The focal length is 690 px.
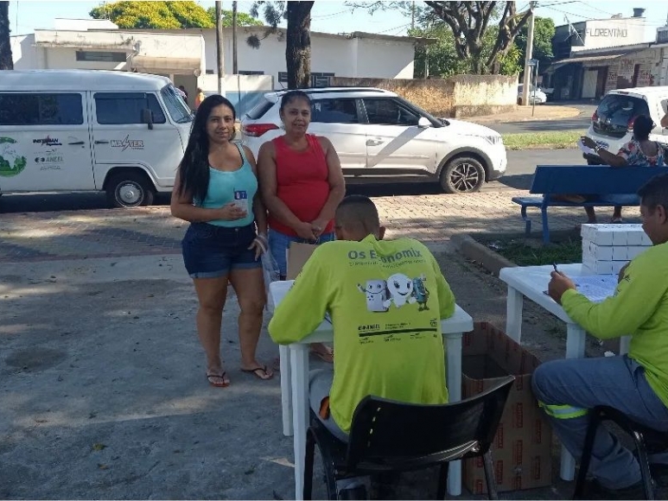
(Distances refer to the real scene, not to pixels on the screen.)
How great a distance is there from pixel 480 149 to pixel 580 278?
8296 millimetres

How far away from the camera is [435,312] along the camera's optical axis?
104 inches

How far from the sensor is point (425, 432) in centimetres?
237

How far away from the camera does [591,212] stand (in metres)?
8.26

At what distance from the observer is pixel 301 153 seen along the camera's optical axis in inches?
176

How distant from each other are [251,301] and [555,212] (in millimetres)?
6277

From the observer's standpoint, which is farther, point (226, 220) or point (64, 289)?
point (64, 289)

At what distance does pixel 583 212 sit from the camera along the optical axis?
31.3 feet

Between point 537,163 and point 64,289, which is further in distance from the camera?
point 537,163

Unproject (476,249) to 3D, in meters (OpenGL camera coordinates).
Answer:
(1.50, 0.01, -7.31)

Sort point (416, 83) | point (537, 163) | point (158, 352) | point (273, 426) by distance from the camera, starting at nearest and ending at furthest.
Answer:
point (273, 426) < point (158, 352) < point (537, 163) < point (416, 83)

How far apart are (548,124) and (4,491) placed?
89.2ft

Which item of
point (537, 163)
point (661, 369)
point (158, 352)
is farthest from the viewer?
point (537, 163)

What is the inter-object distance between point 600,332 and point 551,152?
1569 centimetres

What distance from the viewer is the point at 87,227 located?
925 centimetres

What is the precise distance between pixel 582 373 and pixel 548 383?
162mm

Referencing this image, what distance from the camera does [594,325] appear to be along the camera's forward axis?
9.03 feet

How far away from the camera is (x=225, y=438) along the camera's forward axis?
3.79 metres

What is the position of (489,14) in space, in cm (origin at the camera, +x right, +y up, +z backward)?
(800, 1215, -3571)

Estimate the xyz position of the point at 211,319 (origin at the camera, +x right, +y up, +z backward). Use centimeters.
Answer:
(-77, -43, -435)

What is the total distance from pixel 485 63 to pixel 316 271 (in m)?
36.5

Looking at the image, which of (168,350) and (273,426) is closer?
(273,426)

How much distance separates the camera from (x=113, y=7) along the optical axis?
177 feet
